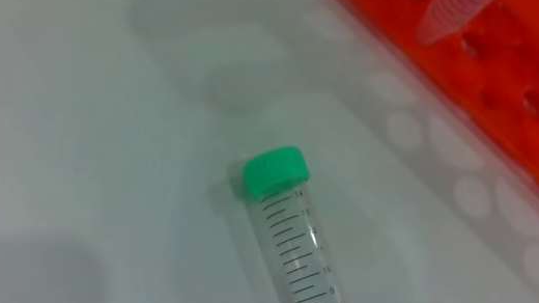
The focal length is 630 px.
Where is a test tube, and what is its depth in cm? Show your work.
Position in the image: (280, 208)
Opposite edges: (276, 285), (333, 268)
Span in pixels = sqrt((333 - 276)**2 + (285 - 268)**2) = 59 px
Real span ~ 1.8 cm
Depth = focal length * real span / span in pixels = 630 * 1.8 / 59 = 19.2 cm
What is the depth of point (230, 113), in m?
0.212
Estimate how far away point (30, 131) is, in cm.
18.3
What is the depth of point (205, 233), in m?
0.192
